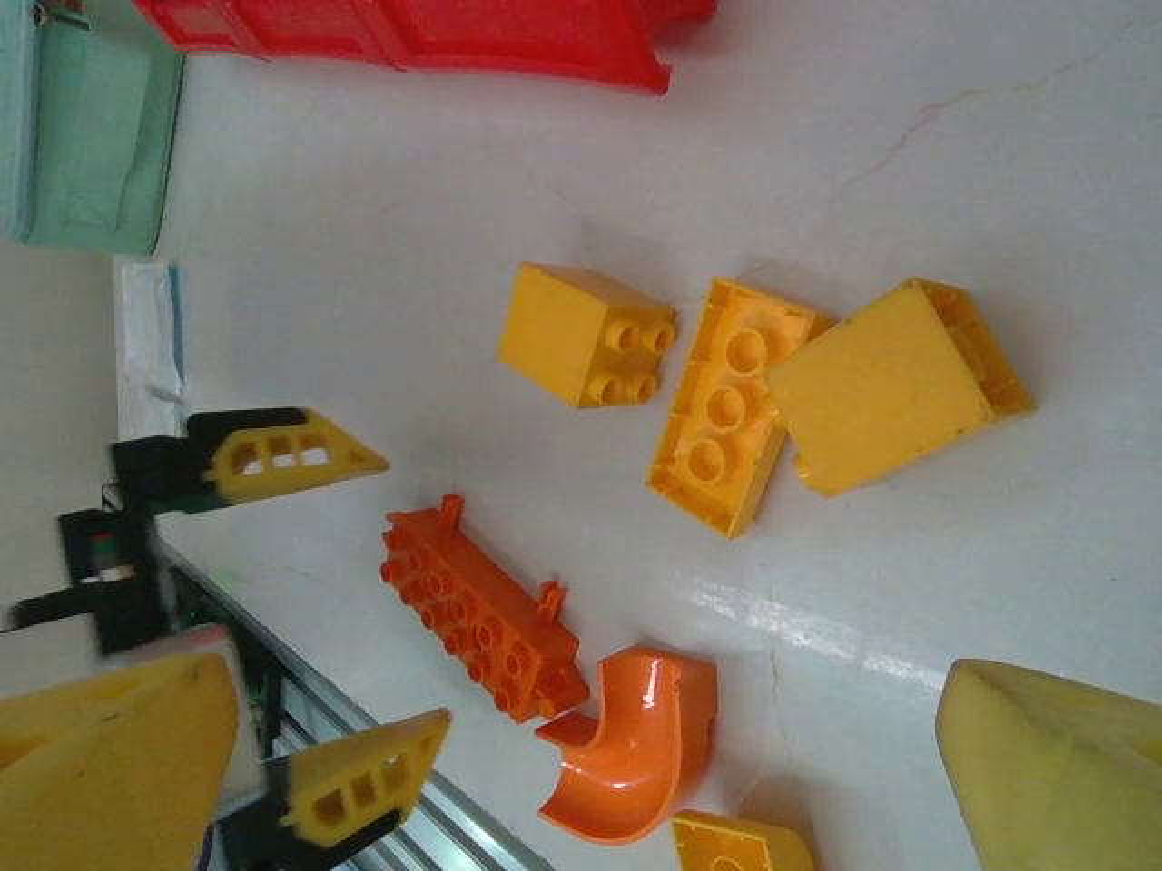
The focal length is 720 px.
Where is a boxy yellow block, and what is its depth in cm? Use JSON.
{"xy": [587, 336], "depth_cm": 19.8}
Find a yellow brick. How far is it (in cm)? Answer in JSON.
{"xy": [723, 436], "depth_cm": 19.7}
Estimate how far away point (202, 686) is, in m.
0.087
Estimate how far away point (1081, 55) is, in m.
0.141
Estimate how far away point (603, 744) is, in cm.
22.6
